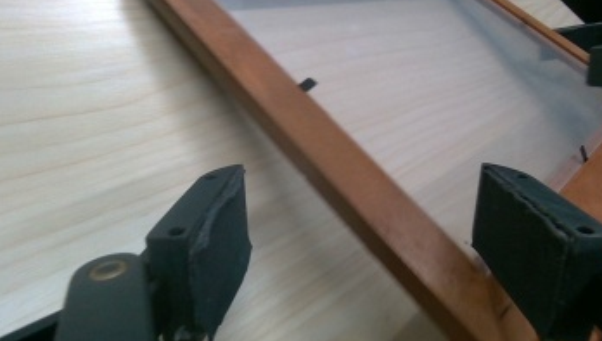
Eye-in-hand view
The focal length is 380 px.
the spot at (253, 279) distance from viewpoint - 12 cm
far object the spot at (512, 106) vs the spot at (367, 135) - the spot at (512, 106)
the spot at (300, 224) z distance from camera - 14 cm
